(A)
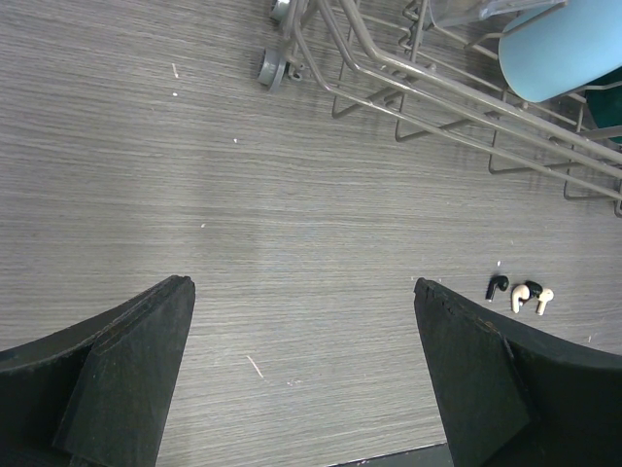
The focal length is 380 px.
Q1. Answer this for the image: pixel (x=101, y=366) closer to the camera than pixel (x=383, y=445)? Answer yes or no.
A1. Yes

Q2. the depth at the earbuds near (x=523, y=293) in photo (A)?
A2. About 41.4 centimetres

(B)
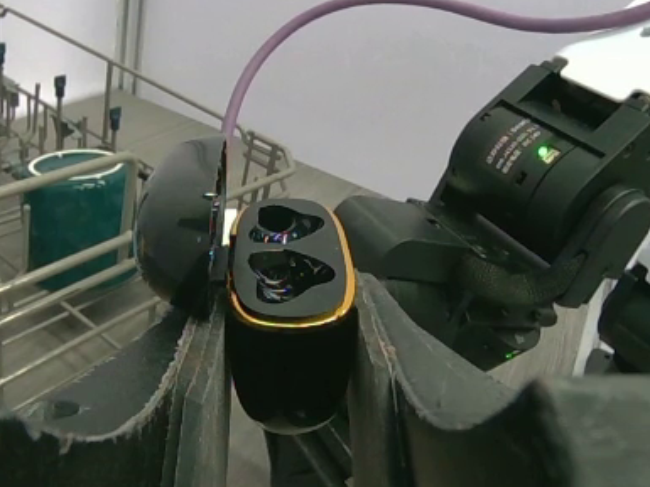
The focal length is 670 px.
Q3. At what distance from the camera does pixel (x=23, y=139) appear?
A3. About 71.7 centimetres

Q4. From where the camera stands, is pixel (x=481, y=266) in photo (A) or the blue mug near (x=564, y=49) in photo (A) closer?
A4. The blue mug near (x=564, y=49) in photo (A)

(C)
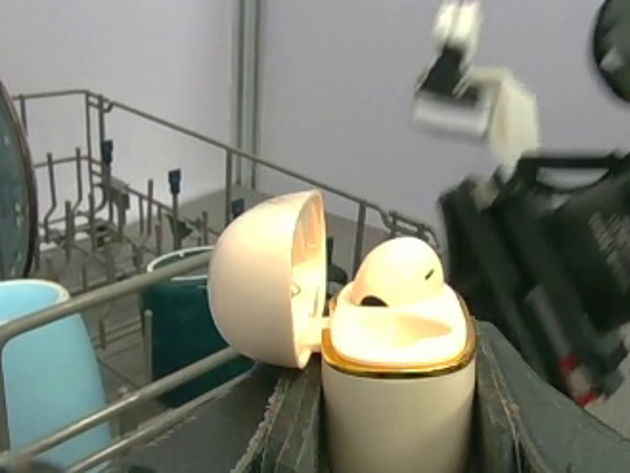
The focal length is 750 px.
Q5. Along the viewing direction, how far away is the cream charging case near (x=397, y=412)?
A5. About 10.3 centimetres

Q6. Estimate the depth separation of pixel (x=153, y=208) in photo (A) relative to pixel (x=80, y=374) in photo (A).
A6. About 21.0 centimetres

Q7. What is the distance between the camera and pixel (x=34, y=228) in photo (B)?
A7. About 46.8 centimetres

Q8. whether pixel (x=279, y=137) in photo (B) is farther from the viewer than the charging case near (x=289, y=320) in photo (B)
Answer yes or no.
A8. Yes

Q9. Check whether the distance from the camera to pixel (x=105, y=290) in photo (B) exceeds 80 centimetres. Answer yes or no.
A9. No

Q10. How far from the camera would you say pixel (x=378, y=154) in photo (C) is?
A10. About 93.0 centimetres

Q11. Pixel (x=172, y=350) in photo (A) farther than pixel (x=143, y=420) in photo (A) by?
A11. About 2.2 centimetres

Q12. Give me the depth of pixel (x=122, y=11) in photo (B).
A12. About 93.7 centimetres

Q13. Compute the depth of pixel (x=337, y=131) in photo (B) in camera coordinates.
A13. About 87.1 centimetres

